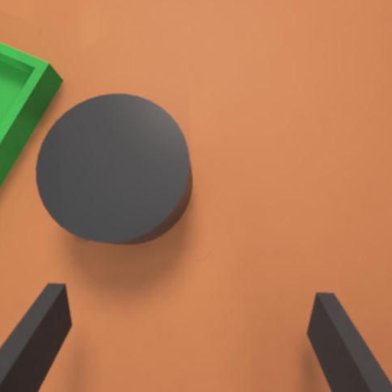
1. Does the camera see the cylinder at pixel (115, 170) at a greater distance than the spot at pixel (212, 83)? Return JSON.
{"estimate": false}
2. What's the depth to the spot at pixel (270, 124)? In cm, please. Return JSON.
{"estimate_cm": 13.5}
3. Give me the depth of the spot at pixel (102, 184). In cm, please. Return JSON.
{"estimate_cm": 10.4}
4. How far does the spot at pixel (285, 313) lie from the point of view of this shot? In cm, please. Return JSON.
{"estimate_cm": 11.9}
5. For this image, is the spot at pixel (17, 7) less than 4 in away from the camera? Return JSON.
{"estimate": false}
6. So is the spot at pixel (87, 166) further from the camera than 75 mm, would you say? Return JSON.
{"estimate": true}
